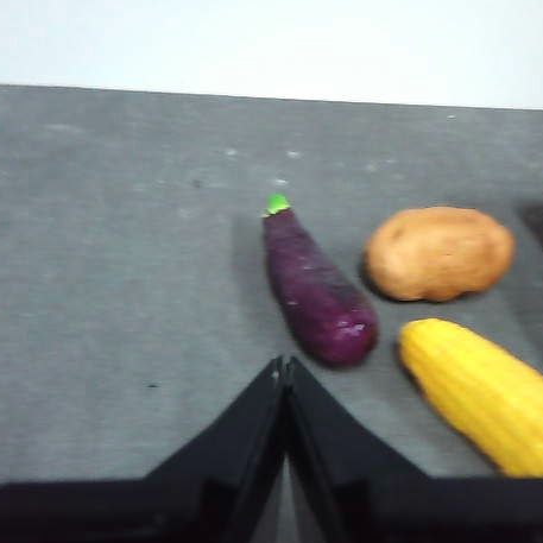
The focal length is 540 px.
If the potato were shoved sideways into the eggplant, which side of the potato would take the hit, left or right, as the camera sees it?
1) right 2) left
=> 2) left
Which way, left or right, should you tell someone standing behind the camera and facing the same way to turn so the potato is straight ahead?
1) right 2) left
=> 1) right
